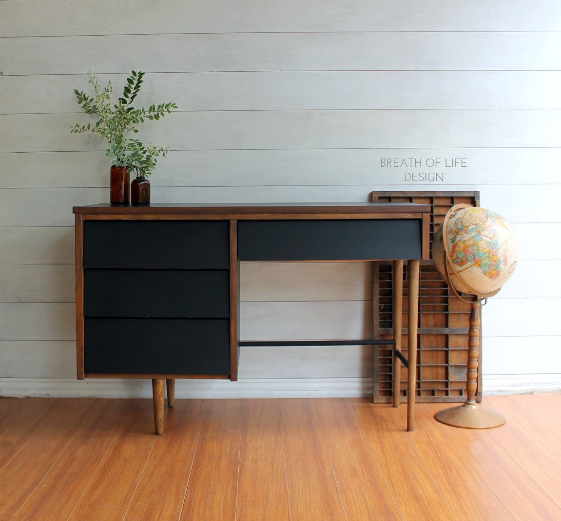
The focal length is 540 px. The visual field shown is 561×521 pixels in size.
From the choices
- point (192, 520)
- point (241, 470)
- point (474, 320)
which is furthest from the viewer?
point (474, 320)

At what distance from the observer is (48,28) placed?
2.51 meters

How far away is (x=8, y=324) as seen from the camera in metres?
2.65

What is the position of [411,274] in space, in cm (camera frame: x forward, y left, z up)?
(220, -53, -6)

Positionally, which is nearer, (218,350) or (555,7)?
(218,350)

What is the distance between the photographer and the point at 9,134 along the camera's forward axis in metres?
2.57

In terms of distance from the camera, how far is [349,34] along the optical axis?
2.52 metres

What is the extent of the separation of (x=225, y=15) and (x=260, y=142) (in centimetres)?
59

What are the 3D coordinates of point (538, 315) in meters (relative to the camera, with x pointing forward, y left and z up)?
(2.67, -1.27, -0.27)

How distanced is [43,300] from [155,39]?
135cm

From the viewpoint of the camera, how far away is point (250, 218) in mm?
2055

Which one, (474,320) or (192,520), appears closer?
(192,520)

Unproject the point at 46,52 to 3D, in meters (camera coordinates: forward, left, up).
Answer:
(2.53, 1.09, 0.96)

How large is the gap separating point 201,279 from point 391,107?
4.05ft

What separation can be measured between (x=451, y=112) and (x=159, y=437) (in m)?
1.95

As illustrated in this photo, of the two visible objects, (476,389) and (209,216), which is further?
(476,389)

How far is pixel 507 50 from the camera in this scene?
8.35 ft

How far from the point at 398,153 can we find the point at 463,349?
985 mm

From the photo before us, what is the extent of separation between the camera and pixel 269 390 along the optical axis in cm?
265

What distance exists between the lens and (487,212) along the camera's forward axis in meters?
2.19

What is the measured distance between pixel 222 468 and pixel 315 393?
813mm

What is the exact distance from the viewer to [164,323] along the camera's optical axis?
6.89 feet

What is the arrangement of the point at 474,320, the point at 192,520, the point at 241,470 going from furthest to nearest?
the point at 474,320 > the point at 241,470 > the point at 192,520
